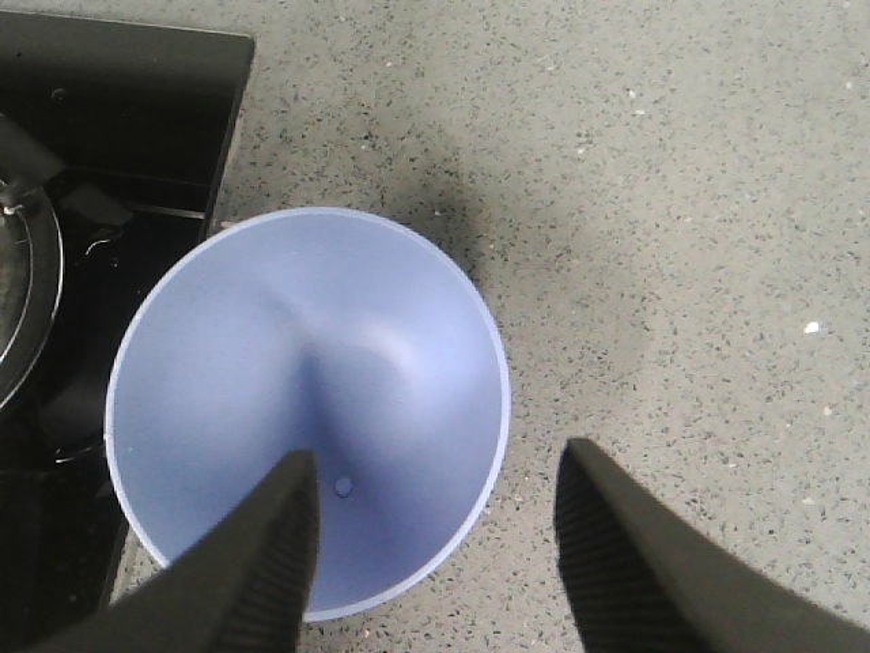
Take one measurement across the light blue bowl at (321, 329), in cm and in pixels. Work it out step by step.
True size ≈ 14.8 cm
Opposite edges: (126, 335), (494, 476)
Size in the image = √((494 − 126)² + (476 − 335)²) = 394 px
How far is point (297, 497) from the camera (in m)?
0.10
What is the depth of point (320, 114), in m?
0.35
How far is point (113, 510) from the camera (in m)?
0.31
